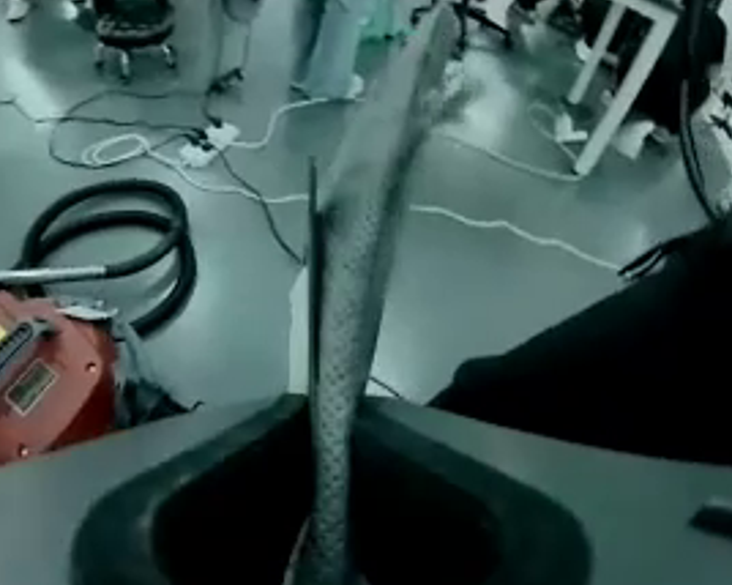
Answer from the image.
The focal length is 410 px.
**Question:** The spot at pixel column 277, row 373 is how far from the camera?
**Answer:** 947 mm

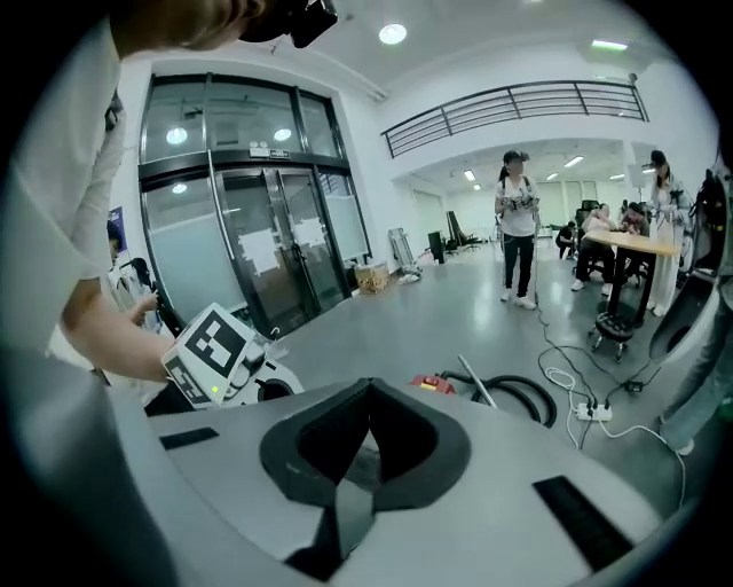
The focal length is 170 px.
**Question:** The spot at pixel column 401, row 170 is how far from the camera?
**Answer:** 3649 mm

